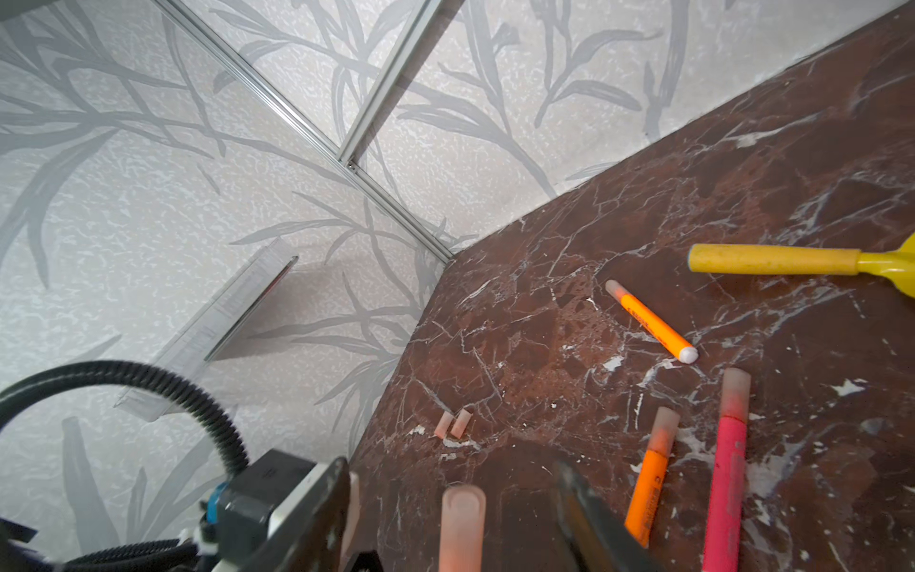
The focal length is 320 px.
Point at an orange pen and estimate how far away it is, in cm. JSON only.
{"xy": [665, 334], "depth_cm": 30.0}
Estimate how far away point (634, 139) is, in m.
0.554
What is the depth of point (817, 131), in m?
0.315
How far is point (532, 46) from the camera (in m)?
0.521
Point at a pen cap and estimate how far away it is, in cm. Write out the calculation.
Location: (662, 437)
Endpoints: (657, 452), (670, 409)
Size in pixels = √((670 − 657)² + (452 − 409)²) = 45 px
Physical size ≈ 3.4 cm
Depth = focal length × physical size ÷ size in pixels = 320 × 3.4 ÷ 45 = 24.2 cm
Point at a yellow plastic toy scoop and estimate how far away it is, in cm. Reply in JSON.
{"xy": [729, 259], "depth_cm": 27.9}
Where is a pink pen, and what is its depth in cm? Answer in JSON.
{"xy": [722, 529], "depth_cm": 19.9}
